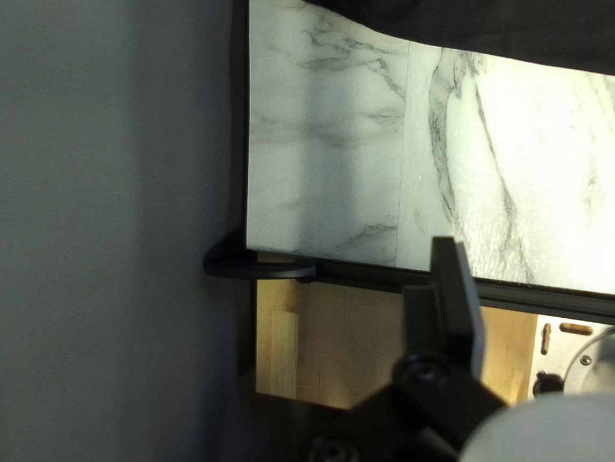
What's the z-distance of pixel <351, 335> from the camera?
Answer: 58.9 cm.
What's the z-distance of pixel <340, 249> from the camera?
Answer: 57.1 cm.
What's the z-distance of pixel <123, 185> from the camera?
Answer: 48.5 cm.
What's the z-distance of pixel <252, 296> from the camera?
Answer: 64.7 cm.
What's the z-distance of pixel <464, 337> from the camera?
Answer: 10.3 cm.
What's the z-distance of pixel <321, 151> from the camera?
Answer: 56.3 cm.
